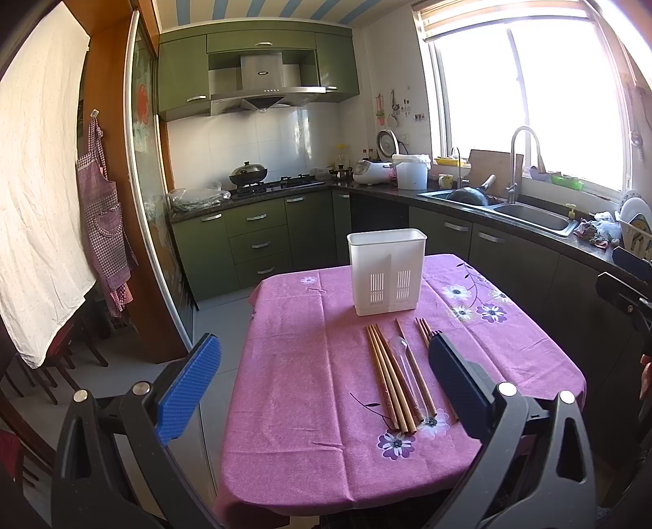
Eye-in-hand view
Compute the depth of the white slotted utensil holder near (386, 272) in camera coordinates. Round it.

45 cm

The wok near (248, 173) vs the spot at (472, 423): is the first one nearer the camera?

no

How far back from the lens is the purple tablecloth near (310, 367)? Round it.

39 cm

